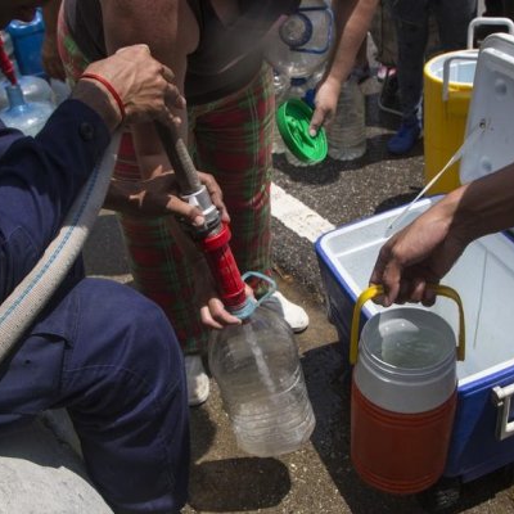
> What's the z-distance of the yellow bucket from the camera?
~2.21 metres
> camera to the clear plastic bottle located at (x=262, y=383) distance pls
~1.91 metres
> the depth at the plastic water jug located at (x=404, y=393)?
~1.55 metres
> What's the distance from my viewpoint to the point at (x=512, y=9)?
~2.90 metres
